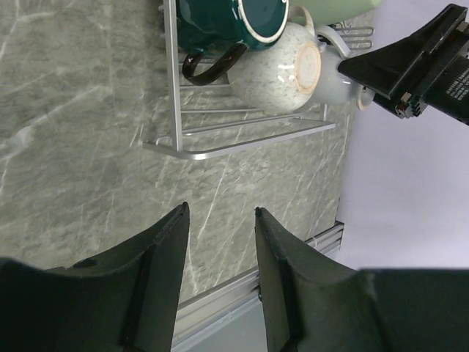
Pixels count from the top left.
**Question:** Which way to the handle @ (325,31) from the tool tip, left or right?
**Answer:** Right

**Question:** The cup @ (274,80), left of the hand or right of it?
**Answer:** Right

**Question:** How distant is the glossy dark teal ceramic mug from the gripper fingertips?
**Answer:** 16.8 centimetres

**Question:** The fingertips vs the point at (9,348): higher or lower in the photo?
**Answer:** Higher

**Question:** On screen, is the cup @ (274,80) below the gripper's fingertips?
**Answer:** No

